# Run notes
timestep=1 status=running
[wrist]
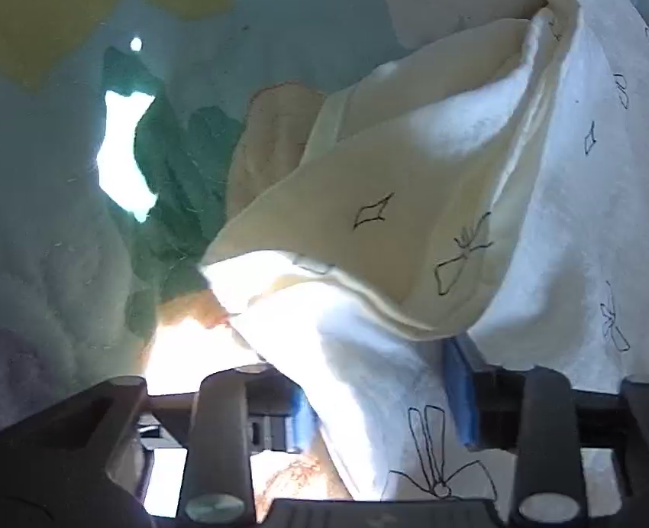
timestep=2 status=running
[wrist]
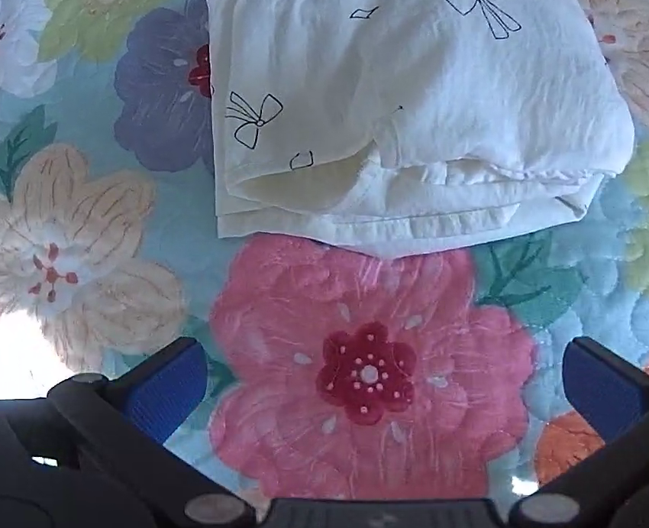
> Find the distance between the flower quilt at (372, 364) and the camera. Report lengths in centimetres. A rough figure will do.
27 centimetres
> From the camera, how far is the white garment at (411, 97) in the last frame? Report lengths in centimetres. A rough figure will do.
22 centimetres
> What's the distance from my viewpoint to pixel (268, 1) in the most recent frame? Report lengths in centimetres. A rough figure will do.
27 centimetres
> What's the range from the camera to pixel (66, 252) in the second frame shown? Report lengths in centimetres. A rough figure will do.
31 centimetres
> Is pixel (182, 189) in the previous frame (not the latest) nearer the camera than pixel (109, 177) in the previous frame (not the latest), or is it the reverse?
pixel (109, 177) in the previous frame (not the latest)
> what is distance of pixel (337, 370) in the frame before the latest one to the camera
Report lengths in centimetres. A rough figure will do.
11 centimetres
